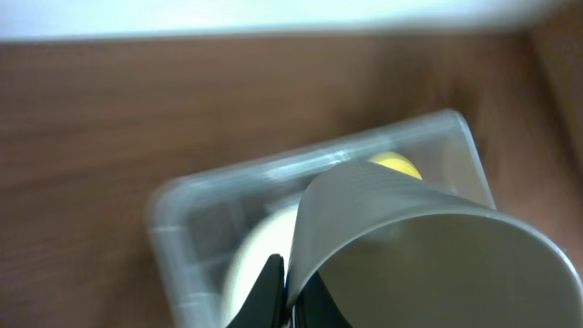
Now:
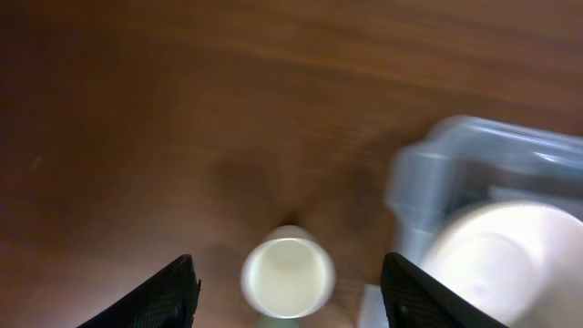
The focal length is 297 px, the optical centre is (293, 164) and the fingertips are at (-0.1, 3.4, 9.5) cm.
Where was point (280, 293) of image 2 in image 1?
out of view
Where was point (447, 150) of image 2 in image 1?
[172, 219]
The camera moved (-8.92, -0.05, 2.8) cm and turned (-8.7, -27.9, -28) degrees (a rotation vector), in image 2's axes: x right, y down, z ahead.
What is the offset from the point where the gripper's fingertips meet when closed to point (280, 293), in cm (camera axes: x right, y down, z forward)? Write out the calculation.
Match in image 1: out of view, so can't triangulate
Depth ≈ 27.9 cm
Right of the camera = (x - centre x) · depth / focal length = (280 - 293) · 27.9 / 297 = -1.2 cm
Down from the camera = (y - centre y) · depth / focal length = (293 - 164) · 27.9 / 297 = 12.1 cm
Offset = (right, down, depth) - fingertips = (-1.2, 12.1, 27.9) - (-0.1, 3.4, 9.5) = (-1.1, 8.7, 18.4) cm
If I closed now, would that point be between the fingertips? no
